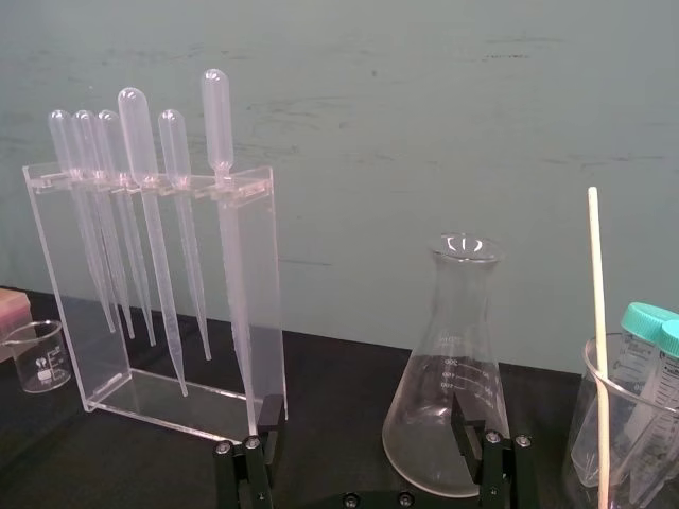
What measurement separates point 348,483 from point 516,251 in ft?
1.455

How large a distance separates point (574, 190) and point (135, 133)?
528 mm

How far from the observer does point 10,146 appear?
0.812 metres

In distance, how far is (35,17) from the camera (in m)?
0.696

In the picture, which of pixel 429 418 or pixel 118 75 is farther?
pixel 118 75

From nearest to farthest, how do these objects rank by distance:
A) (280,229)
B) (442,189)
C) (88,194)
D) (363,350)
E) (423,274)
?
1. (88,194)
2. (363,350)
3. (442,189)
4. (423,274)
5. (280,229)

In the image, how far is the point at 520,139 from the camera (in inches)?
21.53

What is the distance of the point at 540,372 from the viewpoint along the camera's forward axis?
366mm

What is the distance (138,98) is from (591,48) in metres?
0.514

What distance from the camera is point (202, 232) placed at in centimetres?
73.8

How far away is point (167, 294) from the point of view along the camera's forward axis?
10.58 inches

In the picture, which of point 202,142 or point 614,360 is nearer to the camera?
point 614,360

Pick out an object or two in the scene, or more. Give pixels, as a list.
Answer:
- flask (446,415)

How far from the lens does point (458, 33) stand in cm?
52.8

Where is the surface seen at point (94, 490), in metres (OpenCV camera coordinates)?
(-0.154, 0.142, 0.257)

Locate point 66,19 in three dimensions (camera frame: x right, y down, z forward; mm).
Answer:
(-456, -398, 681)

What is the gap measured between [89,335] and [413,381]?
0.243 meters

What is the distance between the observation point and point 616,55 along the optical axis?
0.487m
